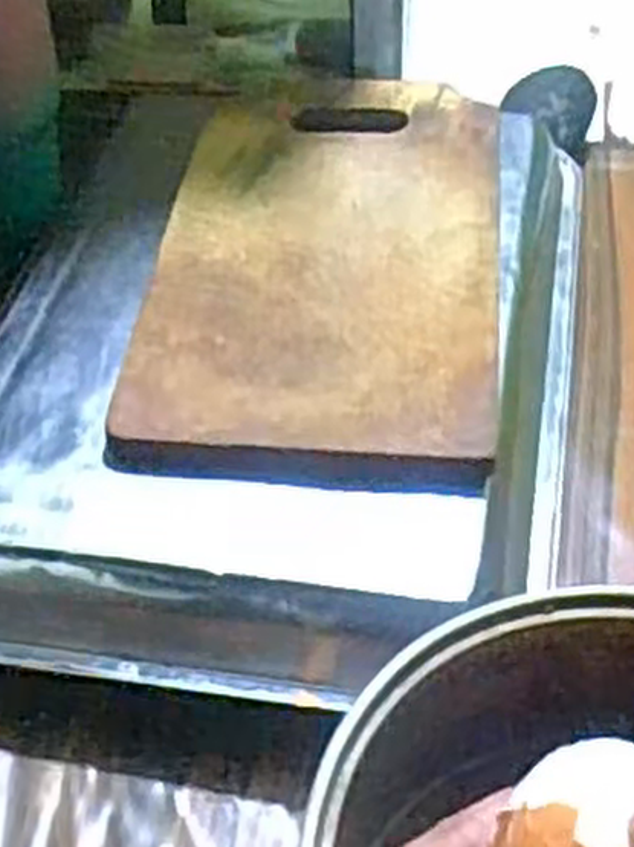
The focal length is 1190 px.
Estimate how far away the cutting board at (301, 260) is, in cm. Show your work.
Edges: (322, 82), (322, 484)
Actual span ~ 18.2 cm
Apparent span = 484 - 82 = 402 px
Depth = focal length * actual span / apparent span = 1190 * 18.2 / 402 = 53.9 cm
